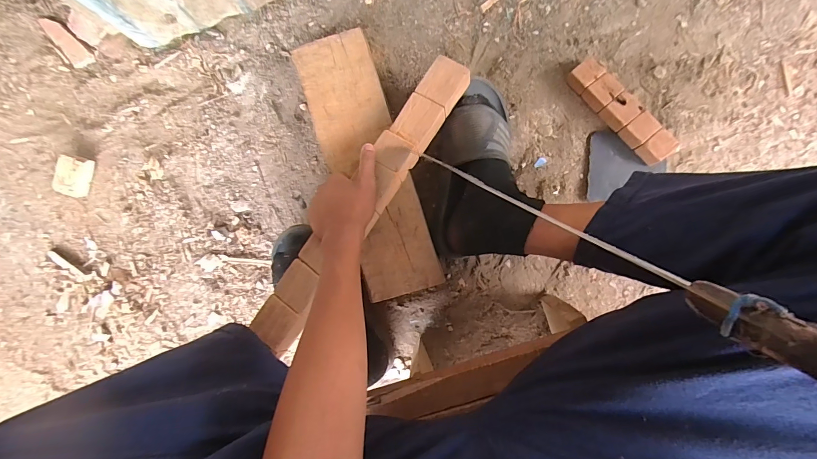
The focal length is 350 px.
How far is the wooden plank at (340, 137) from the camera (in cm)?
51.6
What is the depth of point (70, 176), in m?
0.606
